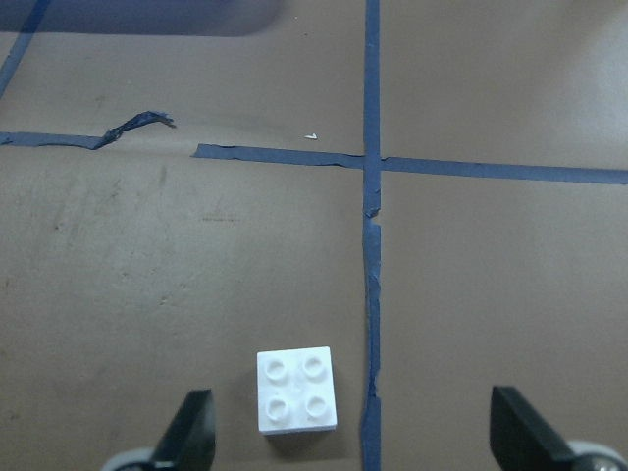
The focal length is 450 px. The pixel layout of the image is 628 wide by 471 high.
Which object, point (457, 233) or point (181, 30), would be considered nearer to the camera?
point (457, 233)

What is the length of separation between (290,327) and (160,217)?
9.5 cm

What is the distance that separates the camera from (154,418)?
0.655 ft

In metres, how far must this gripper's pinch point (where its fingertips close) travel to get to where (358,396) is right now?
0.05

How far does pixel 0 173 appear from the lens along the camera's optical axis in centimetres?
25.8

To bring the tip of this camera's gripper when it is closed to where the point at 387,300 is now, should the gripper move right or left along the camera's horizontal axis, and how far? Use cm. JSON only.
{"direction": "right", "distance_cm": 2.3}

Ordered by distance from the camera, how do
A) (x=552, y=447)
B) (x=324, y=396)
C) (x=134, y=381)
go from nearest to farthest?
1. (x=552, y=447)
2. (x=324, y=396)
3. (x=134, y=381)

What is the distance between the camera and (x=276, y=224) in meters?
0.25

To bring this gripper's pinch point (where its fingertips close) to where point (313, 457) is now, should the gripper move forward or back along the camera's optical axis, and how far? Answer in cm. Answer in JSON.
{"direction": "forward", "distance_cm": 3.4}

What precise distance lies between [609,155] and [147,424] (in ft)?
0.96

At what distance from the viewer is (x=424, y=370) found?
212mm

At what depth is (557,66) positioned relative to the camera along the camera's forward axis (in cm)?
30.7

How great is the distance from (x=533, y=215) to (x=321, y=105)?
0.14 m

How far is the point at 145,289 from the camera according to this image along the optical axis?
0.746 ft

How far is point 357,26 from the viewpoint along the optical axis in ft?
1.06

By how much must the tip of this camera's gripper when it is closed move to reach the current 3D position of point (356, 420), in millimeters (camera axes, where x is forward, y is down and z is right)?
(41, 23, 5)

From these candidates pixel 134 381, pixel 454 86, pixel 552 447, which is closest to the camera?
pixel 552 447

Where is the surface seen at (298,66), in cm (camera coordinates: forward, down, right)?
(30.2, -11.1, -1.4)

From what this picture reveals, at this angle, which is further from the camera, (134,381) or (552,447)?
(134,381)

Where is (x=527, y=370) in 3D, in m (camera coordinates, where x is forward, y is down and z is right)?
(0.213, 0.065, 0.098)

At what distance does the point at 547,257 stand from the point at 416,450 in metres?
0.12

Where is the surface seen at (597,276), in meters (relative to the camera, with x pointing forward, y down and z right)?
(0.236, 0.023, 0.145)

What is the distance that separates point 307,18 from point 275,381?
10.04 inches

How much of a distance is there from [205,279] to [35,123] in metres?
0.15

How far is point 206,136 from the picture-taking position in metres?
0.27

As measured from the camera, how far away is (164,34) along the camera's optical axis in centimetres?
31.3

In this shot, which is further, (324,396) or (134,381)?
(134,381)
